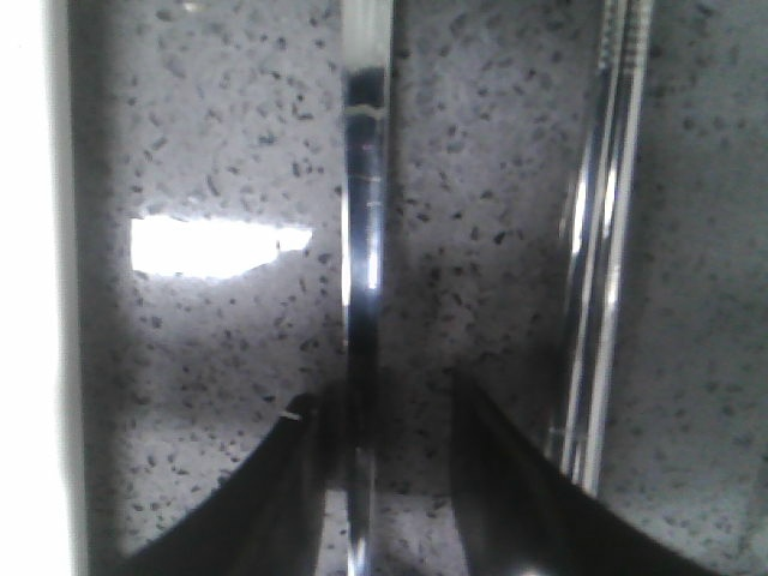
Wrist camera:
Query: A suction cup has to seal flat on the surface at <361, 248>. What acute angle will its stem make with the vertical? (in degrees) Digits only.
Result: 3
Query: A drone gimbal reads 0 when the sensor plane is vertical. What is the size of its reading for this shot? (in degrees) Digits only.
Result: 73
